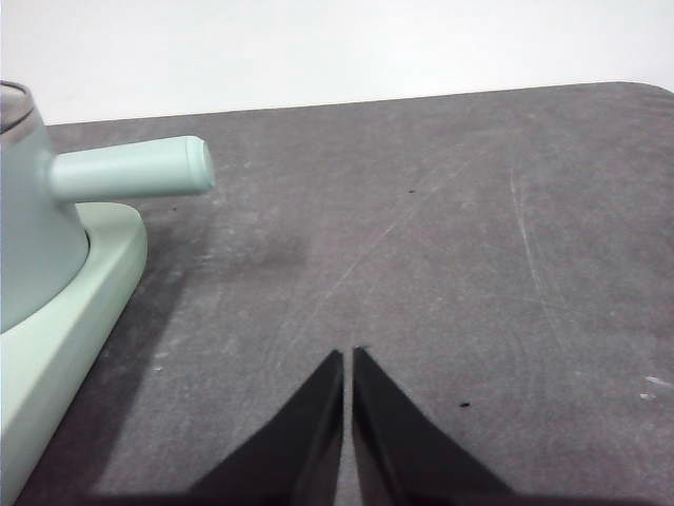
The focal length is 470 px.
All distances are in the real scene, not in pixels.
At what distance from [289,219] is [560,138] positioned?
1.091 ft

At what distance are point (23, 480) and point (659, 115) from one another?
70.1 centimetres

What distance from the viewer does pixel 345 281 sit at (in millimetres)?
346

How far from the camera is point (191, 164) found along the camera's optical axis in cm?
24.1

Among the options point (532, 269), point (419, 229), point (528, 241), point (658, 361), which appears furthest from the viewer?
point (419, 229)

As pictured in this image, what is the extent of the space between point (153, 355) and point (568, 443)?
0.237 meters

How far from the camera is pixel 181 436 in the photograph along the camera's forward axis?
24.5cm

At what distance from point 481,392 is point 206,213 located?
11.77 inches

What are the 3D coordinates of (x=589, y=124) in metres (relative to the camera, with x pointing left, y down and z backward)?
(-0.292, -0.152, -0.572)

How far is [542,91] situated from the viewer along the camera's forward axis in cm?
69.4

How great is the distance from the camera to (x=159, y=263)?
0.381 m

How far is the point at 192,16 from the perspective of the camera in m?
0.643

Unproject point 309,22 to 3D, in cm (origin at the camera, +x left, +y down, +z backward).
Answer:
(5.0, -31.2, -65.0)

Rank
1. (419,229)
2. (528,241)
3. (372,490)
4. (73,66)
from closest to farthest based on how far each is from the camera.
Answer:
(372,490)
(528,241)
(419,229)
(73,66)

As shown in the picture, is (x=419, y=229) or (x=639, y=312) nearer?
(x=639, y=312)

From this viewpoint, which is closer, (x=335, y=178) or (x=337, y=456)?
(x=337, y=456)

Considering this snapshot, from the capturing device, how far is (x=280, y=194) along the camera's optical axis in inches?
18.51

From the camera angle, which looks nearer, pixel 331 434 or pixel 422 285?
pixel 331 434

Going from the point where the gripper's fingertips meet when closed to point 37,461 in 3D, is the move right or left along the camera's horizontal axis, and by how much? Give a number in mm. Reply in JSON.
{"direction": "left", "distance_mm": 139}

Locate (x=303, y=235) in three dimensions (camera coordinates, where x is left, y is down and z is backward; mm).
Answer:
(35, -14, -402)

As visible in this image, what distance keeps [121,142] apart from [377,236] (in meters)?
0.414

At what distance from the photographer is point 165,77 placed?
26.97 inches

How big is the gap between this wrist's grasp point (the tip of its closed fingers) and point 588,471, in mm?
161

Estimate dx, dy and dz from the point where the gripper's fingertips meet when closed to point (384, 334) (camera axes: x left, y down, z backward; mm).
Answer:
(-24, 23, -175)

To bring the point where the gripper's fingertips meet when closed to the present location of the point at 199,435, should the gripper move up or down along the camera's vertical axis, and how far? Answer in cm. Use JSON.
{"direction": "down", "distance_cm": 6.5}

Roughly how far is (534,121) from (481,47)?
156 millimetres

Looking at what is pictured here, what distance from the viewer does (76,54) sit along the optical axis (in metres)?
0.665
